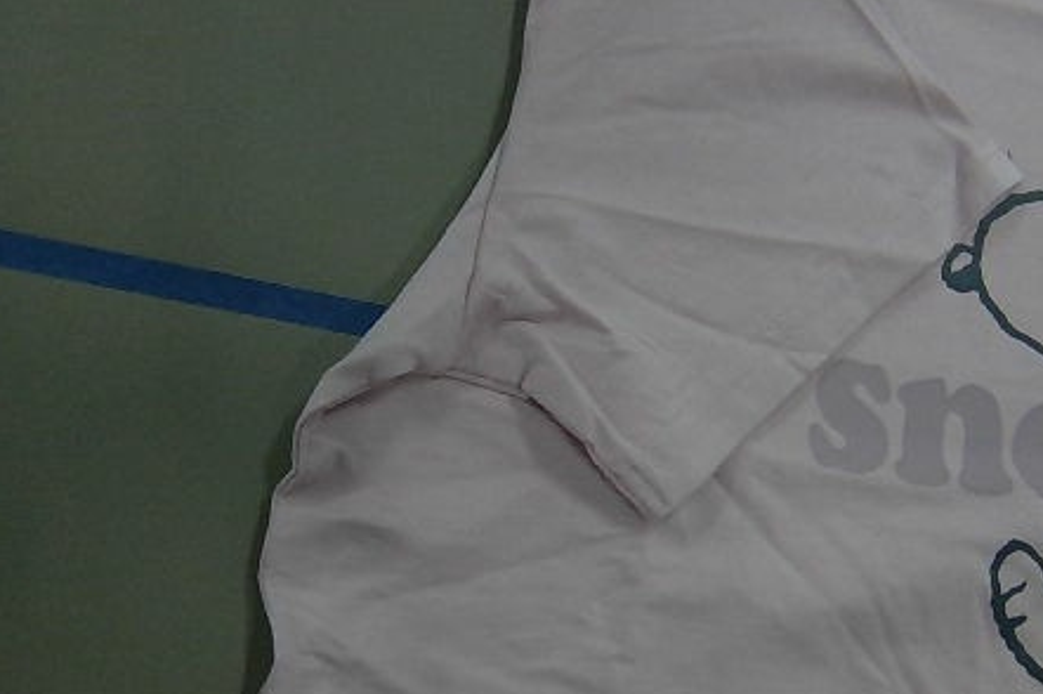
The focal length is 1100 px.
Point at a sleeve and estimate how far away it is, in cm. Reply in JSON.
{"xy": [735, 168], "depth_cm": 33.7}
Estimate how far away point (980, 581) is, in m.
0.329
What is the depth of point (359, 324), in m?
0.305
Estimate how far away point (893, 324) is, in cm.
33.8
